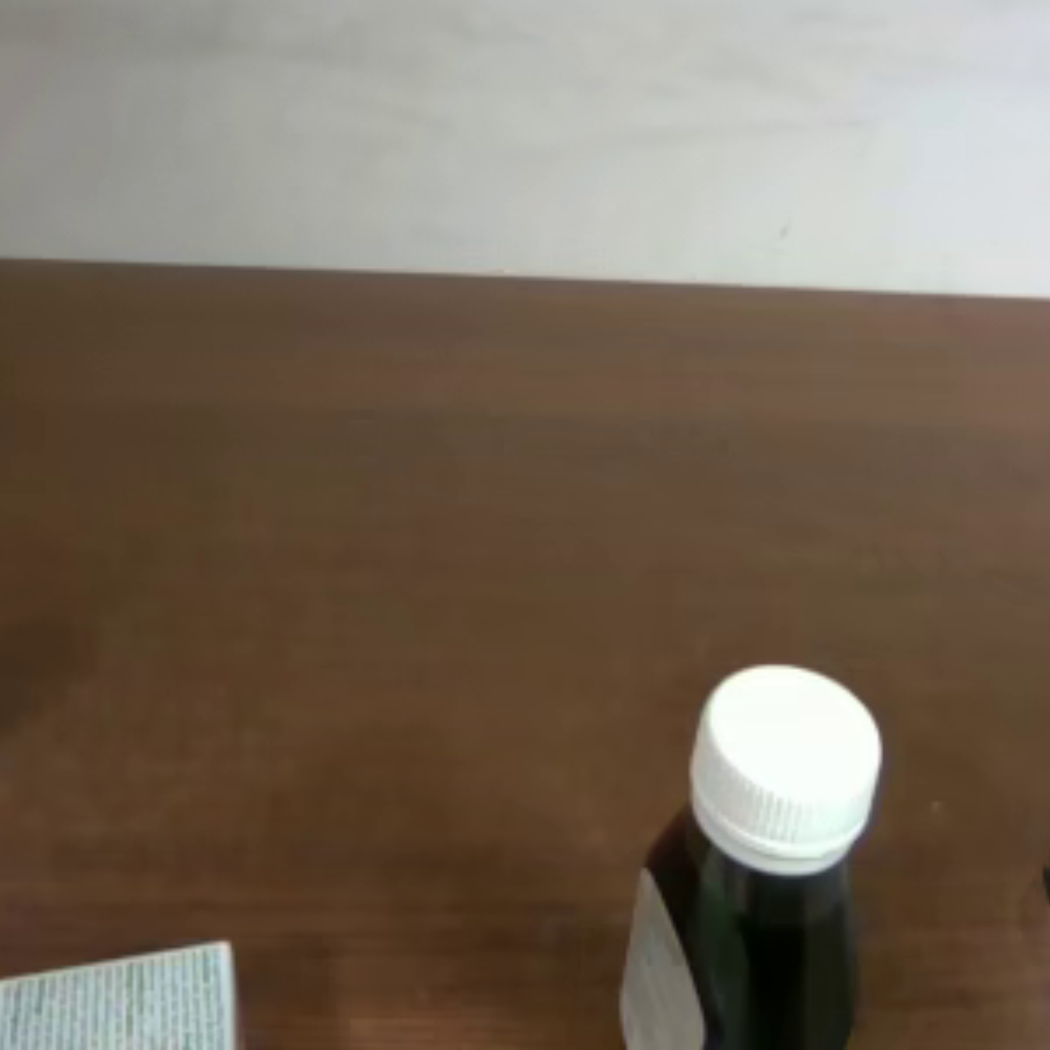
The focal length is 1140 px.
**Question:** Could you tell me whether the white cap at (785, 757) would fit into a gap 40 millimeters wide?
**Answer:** Yes.

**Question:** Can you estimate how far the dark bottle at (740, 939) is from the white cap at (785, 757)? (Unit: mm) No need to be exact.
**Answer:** Approx. 35 millimeters.

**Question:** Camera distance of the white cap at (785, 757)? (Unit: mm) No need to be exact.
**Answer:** Approx. 183 millimeters.

